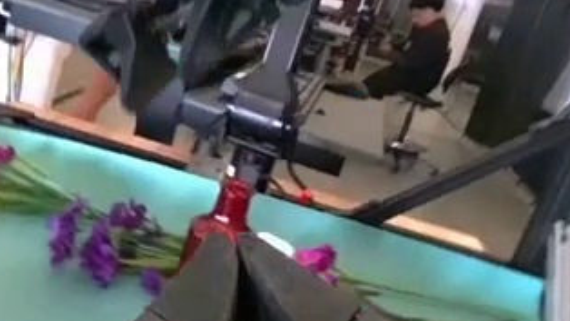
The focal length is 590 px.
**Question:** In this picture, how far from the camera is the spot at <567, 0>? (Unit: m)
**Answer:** 4.446m

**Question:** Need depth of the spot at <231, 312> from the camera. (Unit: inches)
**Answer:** 2.9in

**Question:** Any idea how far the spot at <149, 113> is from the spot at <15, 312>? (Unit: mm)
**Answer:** 657mm

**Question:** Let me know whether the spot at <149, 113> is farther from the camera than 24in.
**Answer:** yes

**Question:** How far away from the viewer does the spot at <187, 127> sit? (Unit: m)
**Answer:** 0.999m

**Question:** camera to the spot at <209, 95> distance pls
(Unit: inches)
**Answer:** 40.1in

